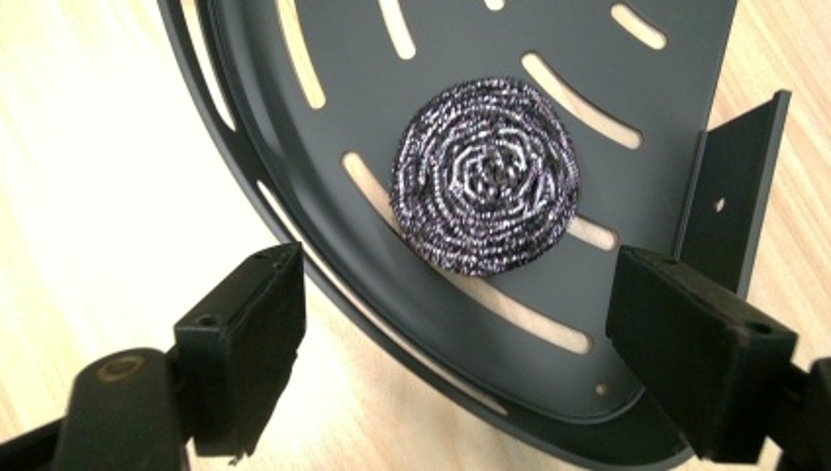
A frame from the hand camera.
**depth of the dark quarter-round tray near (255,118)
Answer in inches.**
~6.5 inches

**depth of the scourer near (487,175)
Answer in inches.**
~5.0 inches

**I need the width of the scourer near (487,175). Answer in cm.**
~5.8 centimeters

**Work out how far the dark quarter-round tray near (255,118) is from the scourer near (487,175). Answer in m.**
~0.097 meters

